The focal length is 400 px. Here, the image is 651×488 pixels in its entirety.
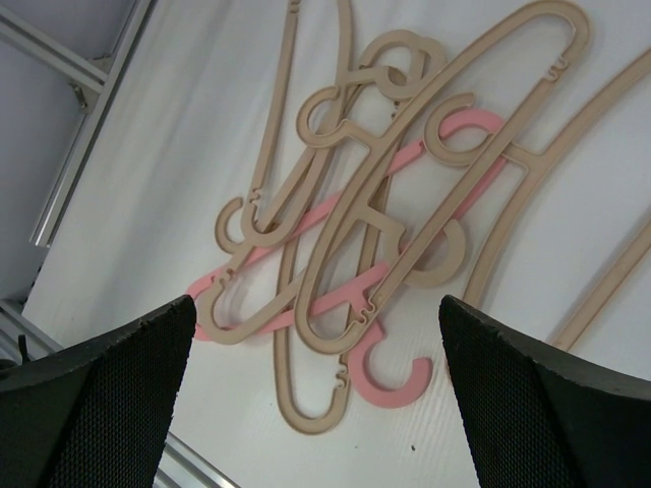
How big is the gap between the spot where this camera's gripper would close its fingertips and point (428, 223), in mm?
263

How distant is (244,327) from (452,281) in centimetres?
23.0

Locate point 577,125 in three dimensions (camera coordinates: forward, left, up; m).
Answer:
(0.361, -0.231, 0.112)

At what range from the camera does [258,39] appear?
0.586m

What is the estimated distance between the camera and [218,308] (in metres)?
0.496

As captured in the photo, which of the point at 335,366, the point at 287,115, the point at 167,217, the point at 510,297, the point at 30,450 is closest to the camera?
the point at 30,450

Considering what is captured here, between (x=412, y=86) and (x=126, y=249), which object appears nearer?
(x=412, y=86)

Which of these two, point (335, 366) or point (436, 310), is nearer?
point (436, 310)

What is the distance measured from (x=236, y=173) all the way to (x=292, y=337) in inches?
9.35

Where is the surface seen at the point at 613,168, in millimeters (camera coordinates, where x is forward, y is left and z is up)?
(344, -252, 69)

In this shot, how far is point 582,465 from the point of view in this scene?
0.223ft

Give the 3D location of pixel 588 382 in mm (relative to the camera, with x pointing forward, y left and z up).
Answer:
(72, -48, -25)

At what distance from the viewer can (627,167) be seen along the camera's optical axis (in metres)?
0.340

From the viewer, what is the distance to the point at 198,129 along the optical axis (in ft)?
1.957

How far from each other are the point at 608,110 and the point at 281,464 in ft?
1.531

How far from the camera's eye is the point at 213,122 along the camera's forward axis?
58.5 centimetres

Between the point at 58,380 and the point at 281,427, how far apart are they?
1.273 ft

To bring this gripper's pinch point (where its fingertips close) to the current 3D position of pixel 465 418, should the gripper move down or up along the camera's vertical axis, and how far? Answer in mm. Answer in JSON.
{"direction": "down", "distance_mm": 32}

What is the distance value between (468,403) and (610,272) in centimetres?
27.8

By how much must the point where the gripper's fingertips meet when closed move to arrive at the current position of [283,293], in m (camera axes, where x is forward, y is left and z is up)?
(0.294, 0.043, -0.031)

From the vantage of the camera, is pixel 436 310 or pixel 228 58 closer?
pixel 436 310

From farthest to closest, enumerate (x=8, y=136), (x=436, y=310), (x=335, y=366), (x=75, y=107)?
(x=75, y=107)
(x=8, y=136)
(x=335, y=366)
(x=436, y=310)

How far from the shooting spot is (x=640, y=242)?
12.50 inches

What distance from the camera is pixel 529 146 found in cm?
38.0

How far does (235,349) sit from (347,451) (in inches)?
6.83

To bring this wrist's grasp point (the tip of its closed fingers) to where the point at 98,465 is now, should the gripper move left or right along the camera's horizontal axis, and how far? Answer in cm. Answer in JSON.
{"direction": "left", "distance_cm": 4.5}

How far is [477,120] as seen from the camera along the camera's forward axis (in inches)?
15.76
